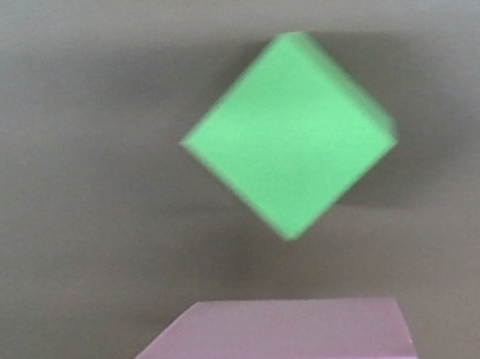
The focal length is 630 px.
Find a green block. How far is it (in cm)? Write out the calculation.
Pixel: (295, 131)
Edge pixels: (237, 83), (345, 191)
Span in the image = sqrt((345 - 237)**2 + (191 - 83)**2) = 153 px
Real span ~ 6.1 cm
Depth = focal length * real span / span in the image = 630 * 6.1 / 153 = 25.1 cm
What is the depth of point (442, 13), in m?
0.283
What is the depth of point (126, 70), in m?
0.307
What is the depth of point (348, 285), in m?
0.328
